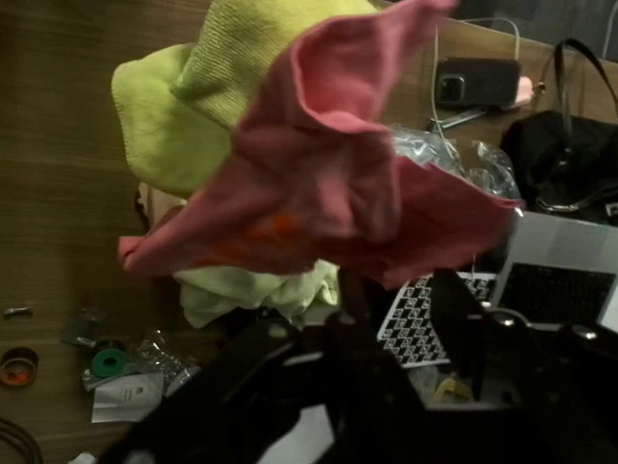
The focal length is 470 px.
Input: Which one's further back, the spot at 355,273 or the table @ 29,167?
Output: The table @ 29,167
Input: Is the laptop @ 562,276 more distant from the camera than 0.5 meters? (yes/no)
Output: Yes
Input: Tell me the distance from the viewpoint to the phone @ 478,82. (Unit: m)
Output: 0.748 meters
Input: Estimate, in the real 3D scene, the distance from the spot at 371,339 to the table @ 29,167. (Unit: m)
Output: 0.628 meters
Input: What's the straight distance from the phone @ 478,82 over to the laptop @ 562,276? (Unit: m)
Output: 0.403 meters
